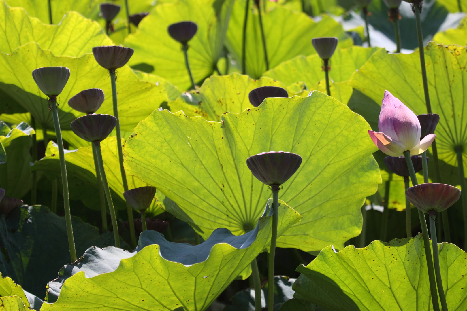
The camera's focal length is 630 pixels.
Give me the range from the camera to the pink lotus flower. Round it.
114cm.
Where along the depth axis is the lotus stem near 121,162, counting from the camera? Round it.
144cm.
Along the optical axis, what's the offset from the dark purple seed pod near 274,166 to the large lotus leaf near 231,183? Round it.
32cm.
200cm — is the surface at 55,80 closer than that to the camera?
Yes.
